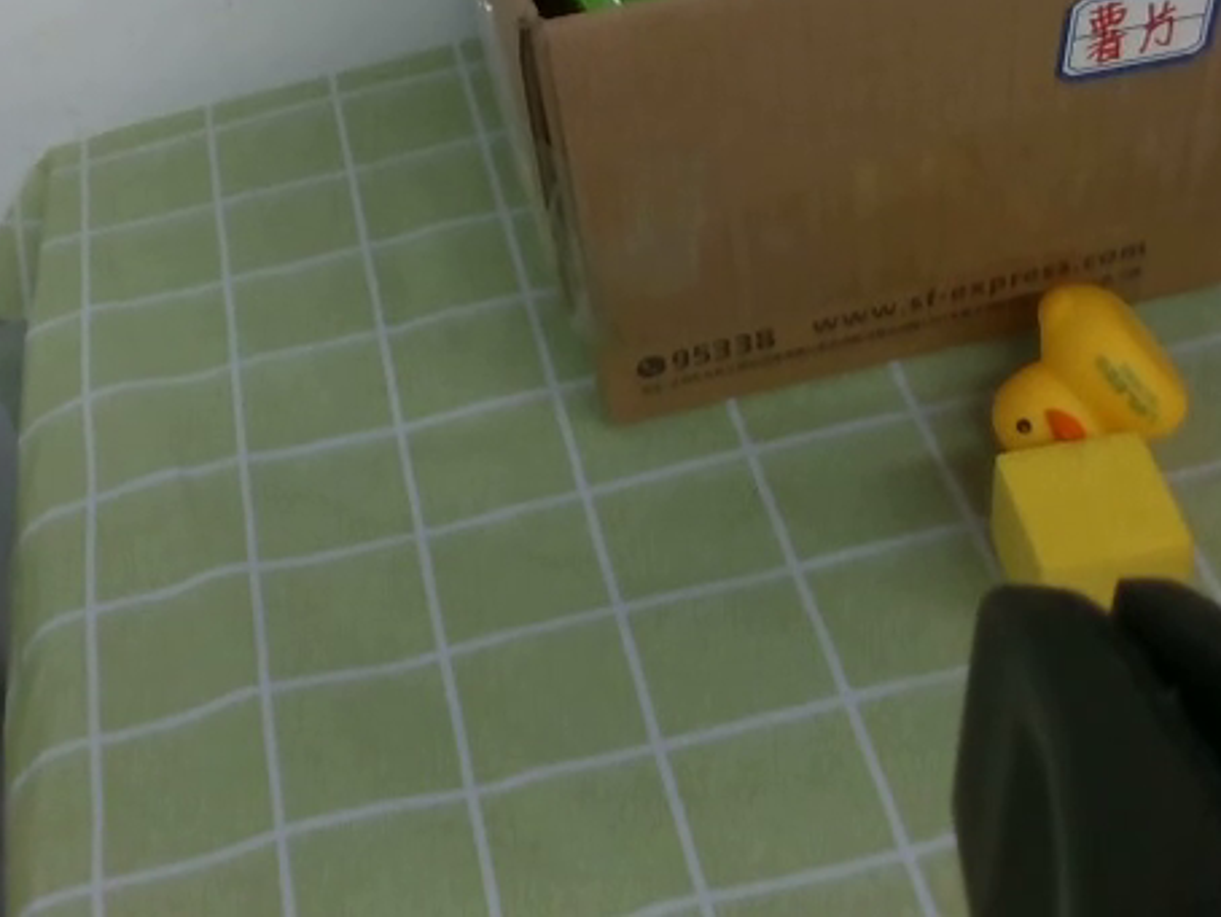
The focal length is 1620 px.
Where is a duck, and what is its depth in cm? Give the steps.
Position in the image: (1104, 377)
Opposite edges: (1079, 287), (1092, 437)
Span in the image = sqrt((1092 - 1079)**2 + (437 - 287)**2) = 151 px
Physical span ~ 4.2 cm
Depth = focal length * physical span / span in the image = 1620 * 4.2 / 151 = 45.1 cm
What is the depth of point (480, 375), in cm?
53.8
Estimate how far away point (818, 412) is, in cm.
49.8
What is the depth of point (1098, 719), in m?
0.090
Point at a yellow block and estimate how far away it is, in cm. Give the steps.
Position in the image: (1087, 514)
Opposite edges: (993, 541), (1175, 504)
Span in the image = sqrt((1175 - 993)**2 + (541 - 504)**2) = 186 px
Physical span ~ 4.8 cm
Depth = focal length * physical span / span in the image = 1620 * 4.8 / 186 = 41.8 cm
